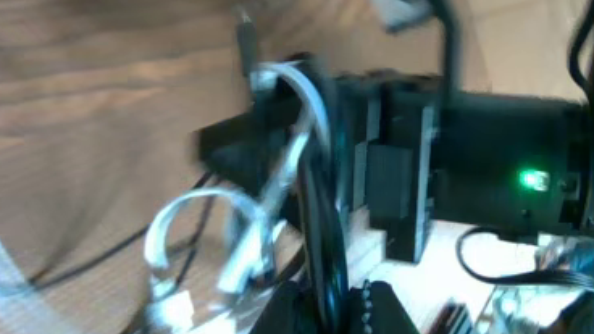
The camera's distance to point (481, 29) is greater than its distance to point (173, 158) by 468 millimeters.
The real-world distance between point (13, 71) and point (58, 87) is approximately 28 millimeters.
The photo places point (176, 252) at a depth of 397 millimeters.
